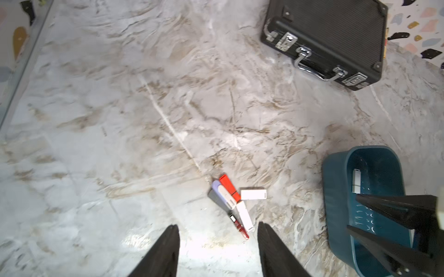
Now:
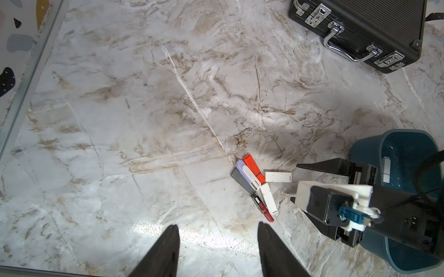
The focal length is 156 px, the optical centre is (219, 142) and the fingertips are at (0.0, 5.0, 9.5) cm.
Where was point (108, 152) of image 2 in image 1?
[84, 180]
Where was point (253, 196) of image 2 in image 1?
[229, 214]
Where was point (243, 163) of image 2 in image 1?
[219, 183]
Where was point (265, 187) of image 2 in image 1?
[240, 205]
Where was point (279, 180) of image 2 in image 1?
[255, 197]
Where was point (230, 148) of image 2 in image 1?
[207, 169]
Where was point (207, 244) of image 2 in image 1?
[185, 264]
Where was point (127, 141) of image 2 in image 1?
[104, 168]
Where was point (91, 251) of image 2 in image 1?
out of view
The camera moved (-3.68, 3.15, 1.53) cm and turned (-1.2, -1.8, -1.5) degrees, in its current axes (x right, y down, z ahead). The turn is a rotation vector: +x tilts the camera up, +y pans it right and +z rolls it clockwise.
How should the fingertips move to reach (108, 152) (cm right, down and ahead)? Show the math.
In image 1: (84, 180)
Lens distortion: small, but non-square pixels can throw off triangulation
Depth ~ 24.6 cm
Right of the camera ~ -17.7 cm
Down from the camera ~ 1.4 cm
Offset = (right, down, depth) - fingertips = (-17.7, 1.4, 24.6) - (0.0, 5.0, 9.5) = (-17.7, -3.6, 15.1) cm
If I closed now, would that point be between the fingertips? no
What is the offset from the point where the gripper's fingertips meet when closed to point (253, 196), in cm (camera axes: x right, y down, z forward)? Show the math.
In image 1: (229, 214)
Lens distortion: small
With the camera's turn undone = (229, 214) rotated by (1.2, 1.8, 1.5) degrees = (232, 211)
Shift in x = 232 - 253 = -21 px
Pixels from centre = 232 - 219 = 13 px
Depth = (focal length * move right - pixels from centre * move ahead) / shift = (156 * (-3.68) - 13 * 1.53) / (-21) = (-574.08 - 19.89) / (-21) = -593.97 / (-21) = 28.3 cm
Right of the camera ~ 6.2 cm
Down from the camera ~ 9.1 cm
Offset = (right, down, depth) - fingertips = (6.2, 9.1, 28.3) - (0.0, 5.0, 9.5) = (6.2, 4.1, 18.8) cm
If I closed now, would that point be between the fingertips? no
